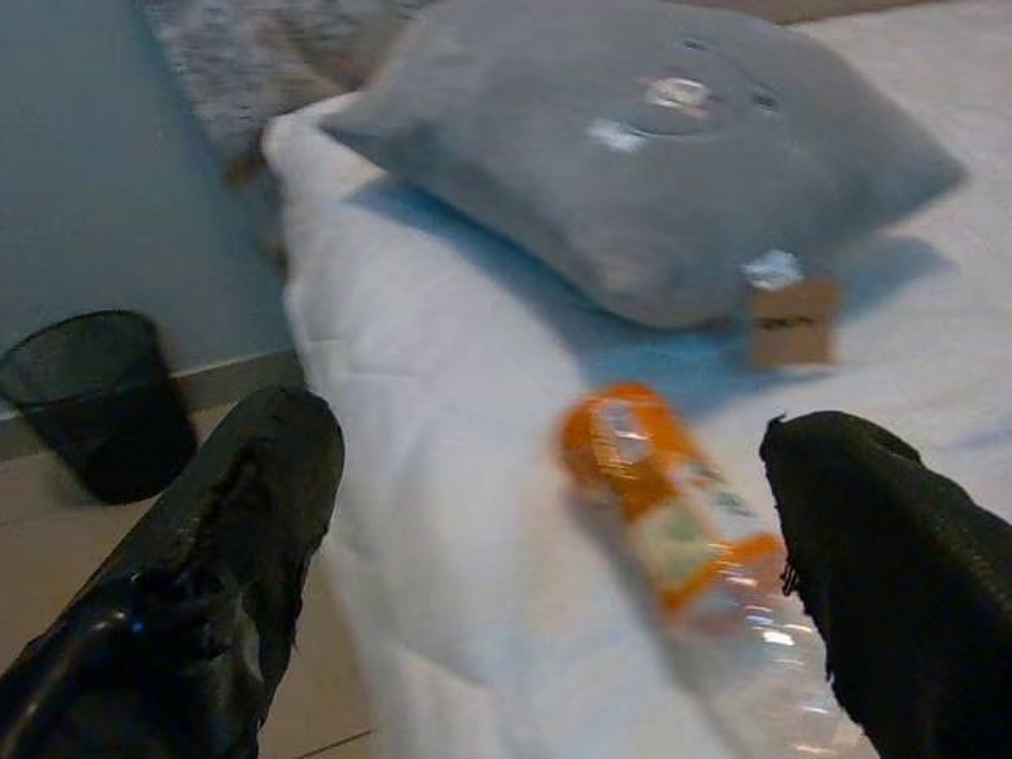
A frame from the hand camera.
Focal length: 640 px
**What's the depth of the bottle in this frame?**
0.242 m

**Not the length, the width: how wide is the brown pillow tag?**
0.044 m

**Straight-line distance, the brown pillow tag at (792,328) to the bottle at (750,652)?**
0.182 m

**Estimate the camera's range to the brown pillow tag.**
0.350 m

